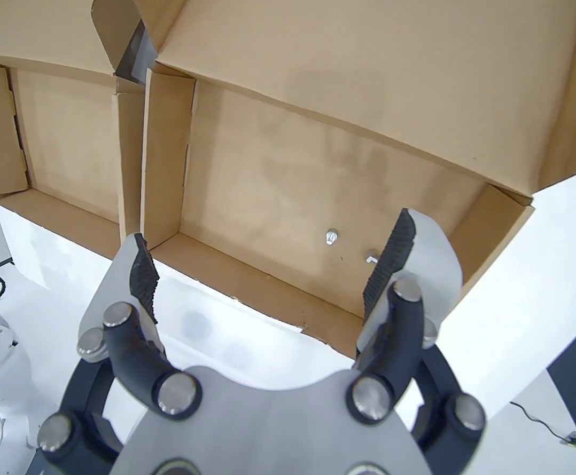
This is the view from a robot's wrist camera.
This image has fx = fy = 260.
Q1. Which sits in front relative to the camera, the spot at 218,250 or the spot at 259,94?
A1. the spot at 259,94

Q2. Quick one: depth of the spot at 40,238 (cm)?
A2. 49.7 centimetres

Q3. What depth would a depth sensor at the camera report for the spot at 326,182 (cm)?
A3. 26.7 centimetres

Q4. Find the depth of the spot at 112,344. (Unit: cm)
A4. 7.1 centimetres

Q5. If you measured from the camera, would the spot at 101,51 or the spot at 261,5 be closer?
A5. the spot at 261,5

